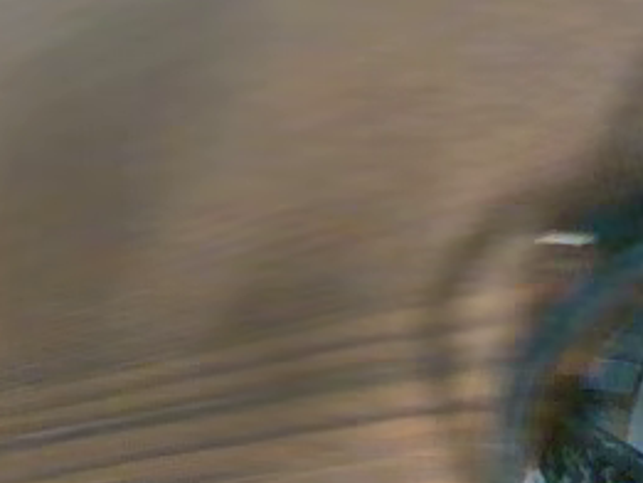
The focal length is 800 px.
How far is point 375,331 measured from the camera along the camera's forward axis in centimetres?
22.9

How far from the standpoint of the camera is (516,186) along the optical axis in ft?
0.740

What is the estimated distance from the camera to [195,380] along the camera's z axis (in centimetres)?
24.5

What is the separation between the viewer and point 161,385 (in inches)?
9.78

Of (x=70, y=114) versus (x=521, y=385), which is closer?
(x=521, y=385)

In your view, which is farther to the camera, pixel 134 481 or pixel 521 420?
pixel 134 481

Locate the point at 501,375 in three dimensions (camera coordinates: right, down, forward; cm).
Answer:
(4.4, 3.3, 21.5)

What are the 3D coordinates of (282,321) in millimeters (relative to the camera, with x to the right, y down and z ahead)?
(-12, 23, 239)

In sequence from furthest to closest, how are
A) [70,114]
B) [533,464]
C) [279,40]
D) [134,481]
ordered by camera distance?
[70,114], [279,40], [134,481], [533,464]

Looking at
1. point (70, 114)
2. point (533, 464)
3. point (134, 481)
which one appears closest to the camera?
point (533, 464)

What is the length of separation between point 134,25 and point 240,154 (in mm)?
75

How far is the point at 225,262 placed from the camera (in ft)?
0.825

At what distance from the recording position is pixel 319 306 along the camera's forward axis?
0.236 m

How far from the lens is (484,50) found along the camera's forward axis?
23.8 cm

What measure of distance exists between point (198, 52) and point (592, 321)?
153 mm

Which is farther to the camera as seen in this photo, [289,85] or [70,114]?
[70,114]

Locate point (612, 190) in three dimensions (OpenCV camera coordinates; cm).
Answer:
(7.3, -1.3, 21.7)

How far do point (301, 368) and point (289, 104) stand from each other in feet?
0.274

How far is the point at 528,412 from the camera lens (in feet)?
0.690

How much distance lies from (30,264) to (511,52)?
0.176 metres

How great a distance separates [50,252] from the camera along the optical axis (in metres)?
0.278

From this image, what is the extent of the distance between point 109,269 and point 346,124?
3.66 inches
